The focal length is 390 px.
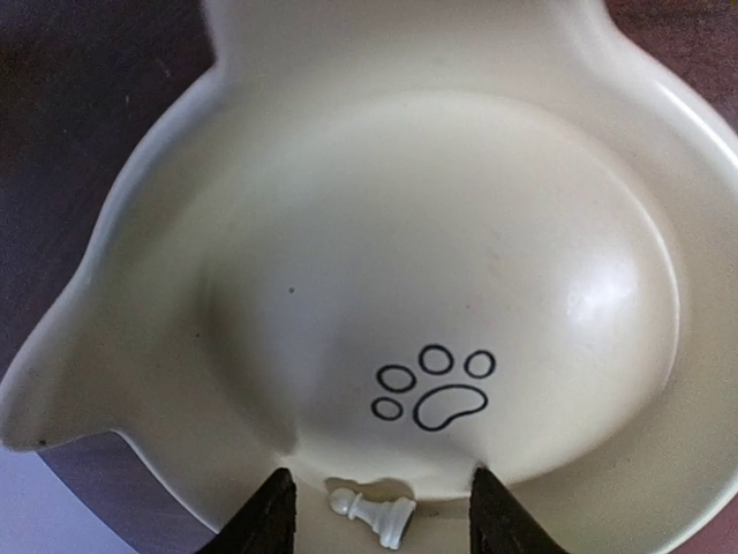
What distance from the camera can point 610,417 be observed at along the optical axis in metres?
0.075

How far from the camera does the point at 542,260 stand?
0.065m

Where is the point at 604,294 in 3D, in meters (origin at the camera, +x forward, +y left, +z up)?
(0.065, -0.043, -0.001)

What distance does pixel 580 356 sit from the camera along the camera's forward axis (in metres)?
0.071

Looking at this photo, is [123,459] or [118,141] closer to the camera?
[118,141]

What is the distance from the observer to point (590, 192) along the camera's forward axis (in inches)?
2.33

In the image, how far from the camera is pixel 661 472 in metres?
0.063

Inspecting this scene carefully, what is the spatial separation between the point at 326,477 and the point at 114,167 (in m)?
0.105

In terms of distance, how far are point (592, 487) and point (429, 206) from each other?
3.18 inches

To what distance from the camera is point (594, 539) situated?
70mm

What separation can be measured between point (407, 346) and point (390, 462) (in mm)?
38

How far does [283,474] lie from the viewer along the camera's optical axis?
0.087m

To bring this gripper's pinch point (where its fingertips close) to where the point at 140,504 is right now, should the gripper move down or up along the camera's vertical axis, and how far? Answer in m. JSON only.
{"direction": "down", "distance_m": 0.081}

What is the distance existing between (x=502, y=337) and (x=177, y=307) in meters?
0.067

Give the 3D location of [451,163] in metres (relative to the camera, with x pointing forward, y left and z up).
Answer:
(0.062, -0.012, 0.021)

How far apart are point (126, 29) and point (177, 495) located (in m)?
0.115

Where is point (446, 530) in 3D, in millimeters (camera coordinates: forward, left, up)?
(97, -20, -70)

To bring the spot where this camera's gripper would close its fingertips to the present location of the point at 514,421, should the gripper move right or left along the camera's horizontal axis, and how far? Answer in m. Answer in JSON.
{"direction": "right", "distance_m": 0.029}

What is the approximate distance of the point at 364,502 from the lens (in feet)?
0.327

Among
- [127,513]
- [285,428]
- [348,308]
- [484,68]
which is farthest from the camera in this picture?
[127,513]

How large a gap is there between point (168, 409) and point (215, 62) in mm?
77

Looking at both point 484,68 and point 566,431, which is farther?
point 566,431

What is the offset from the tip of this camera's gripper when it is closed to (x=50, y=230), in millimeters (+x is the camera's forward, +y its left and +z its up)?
(7, 115, 73)

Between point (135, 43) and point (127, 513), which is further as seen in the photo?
point (127, 513)

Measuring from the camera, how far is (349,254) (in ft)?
0.233

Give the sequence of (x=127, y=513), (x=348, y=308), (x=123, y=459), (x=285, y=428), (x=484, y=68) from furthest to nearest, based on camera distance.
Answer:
1. (x=127, y=513)
2. (x=123, y=459)
3. (x=285, y=428)
4. (x=348, y=308)
5. (x=484, y=68)

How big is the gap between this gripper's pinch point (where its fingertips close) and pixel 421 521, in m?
0.020
